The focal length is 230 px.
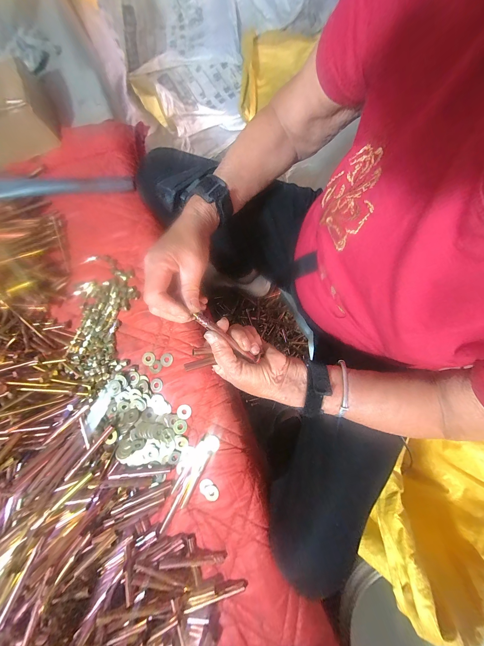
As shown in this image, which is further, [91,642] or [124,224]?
[124,224]

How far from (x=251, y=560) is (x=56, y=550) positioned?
0.27 metres

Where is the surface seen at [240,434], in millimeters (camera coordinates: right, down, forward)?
(-2, 179, 369)

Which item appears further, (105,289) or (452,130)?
(105,289)

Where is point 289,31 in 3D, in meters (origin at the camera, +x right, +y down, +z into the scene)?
(0.198, -1.213, 0.961)

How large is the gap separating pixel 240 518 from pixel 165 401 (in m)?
0.20

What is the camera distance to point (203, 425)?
366mm

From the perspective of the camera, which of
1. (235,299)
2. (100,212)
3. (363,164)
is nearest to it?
(363,164)

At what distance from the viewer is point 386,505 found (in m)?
0.37

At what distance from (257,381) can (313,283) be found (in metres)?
0.18

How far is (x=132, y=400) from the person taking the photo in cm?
37.5

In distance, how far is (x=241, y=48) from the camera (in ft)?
2.98

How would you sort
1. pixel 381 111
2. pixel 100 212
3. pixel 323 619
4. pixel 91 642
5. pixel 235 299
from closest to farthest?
pixel 381 111 → pixel 91 642 → pixel 323 619 → pixel 100 212 → pixel 235 299

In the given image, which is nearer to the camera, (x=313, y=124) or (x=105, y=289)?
(x=313, y=124)

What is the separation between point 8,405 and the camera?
361 millimetres

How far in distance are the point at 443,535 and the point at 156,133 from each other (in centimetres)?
146.0

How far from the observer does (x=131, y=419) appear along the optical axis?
0.37 m

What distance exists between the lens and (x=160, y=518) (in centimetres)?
35.0

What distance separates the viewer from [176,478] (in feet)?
1.16

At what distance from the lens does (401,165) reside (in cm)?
18.9

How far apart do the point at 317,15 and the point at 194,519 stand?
1773 millimetres

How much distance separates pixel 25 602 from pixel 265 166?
2.074 ft

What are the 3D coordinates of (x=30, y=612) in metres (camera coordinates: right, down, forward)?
(-0.260, 0.355, 0.283)
